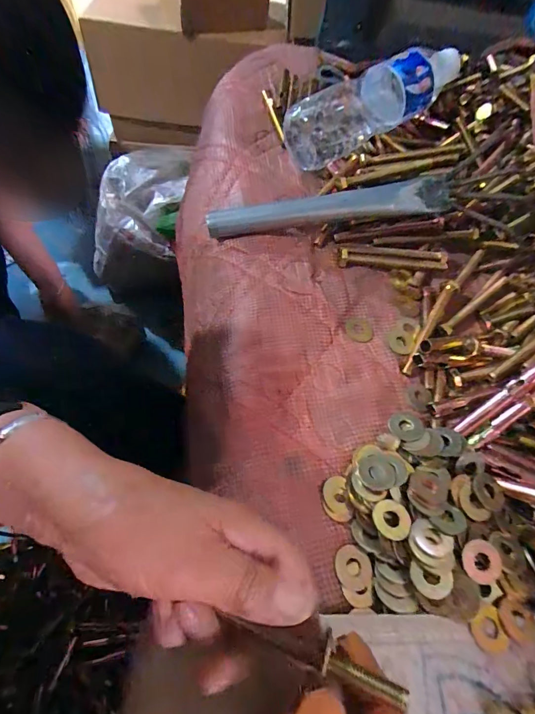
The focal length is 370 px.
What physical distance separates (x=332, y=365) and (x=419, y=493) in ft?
0.363

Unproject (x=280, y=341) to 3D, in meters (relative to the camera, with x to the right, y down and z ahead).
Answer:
(0.010, -0.013, 0.302)

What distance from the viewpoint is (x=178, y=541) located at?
15.3 centimetres

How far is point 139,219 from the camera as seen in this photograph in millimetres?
734

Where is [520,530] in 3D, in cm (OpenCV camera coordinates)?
(17.2, 11.8, 25.2)

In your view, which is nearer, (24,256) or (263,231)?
(263,231)

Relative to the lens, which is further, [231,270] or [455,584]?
[231,270]

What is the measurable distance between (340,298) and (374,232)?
8.0 cm

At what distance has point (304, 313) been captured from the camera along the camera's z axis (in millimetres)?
319

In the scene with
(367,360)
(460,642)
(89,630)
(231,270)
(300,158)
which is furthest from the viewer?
(89,630)

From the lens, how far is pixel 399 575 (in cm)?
23.1

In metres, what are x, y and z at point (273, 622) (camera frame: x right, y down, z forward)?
(0.003, 0.111, 0.154)

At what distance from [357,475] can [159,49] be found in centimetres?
81.9

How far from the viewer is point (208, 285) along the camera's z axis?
1.150 ft

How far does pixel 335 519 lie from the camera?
0.806 feet

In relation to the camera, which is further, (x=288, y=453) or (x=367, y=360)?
(x=367, y=360)

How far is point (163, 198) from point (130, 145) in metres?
0.263

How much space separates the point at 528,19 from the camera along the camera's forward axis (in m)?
0.453

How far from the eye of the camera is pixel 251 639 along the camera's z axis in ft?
0.567

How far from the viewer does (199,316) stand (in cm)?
33.6

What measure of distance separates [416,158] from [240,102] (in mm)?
218

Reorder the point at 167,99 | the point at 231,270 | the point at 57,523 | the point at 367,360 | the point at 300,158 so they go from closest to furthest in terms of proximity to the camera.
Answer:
the point at 57,523 → the point at 367,360 → the point at 231,270 → the point at 300,158 → the point at 167,99

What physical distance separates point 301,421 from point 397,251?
0.205 metres
